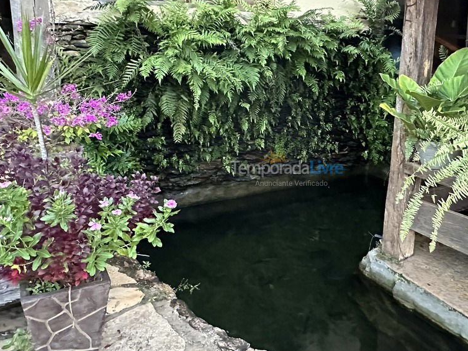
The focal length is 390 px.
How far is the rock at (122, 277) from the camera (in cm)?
244.9
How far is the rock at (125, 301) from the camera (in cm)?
222.3
